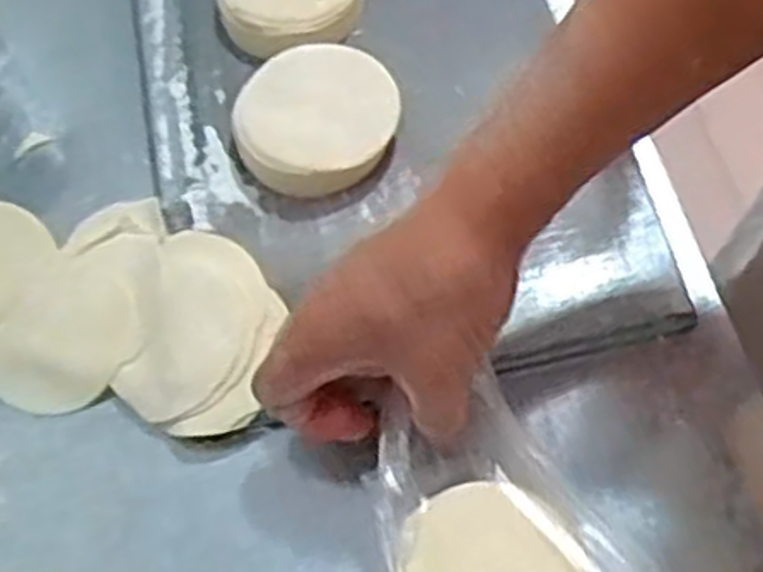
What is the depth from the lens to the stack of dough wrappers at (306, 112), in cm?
58.9
